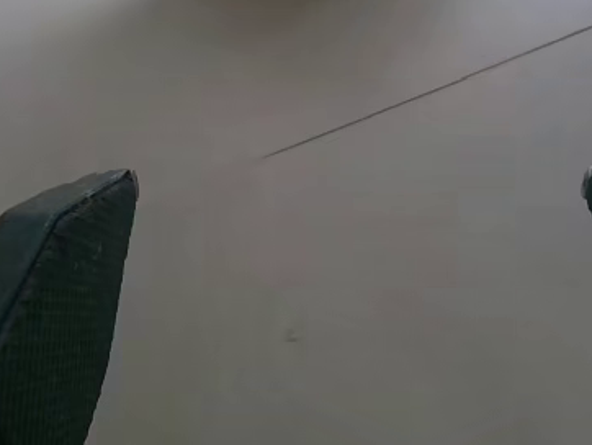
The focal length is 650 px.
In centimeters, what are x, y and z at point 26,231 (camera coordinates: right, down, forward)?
(-3.0, 0.1, 7.3)

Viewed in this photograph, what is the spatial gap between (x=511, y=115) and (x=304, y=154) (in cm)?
8.4

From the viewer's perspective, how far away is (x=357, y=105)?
10.31 inches

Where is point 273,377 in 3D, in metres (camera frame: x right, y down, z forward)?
(-0.005, 0.039, 0.166)

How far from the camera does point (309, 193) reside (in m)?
0.229

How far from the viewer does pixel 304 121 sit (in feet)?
0.839

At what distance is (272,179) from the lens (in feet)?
0.771

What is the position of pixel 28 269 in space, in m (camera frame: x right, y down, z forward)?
(-0.027, 0.005, 0.067)

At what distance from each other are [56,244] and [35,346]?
1.1cm

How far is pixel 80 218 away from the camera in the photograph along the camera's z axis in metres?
0.080

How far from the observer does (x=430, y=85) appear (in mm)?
268

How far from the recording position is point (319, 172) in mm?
237

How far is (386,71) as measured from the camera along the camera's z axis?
27.8 cm

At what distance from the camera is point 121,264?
0.095 meters

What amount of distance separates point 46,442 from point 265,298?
0.124 metres

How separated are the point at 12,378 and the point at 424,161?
0.196 metres
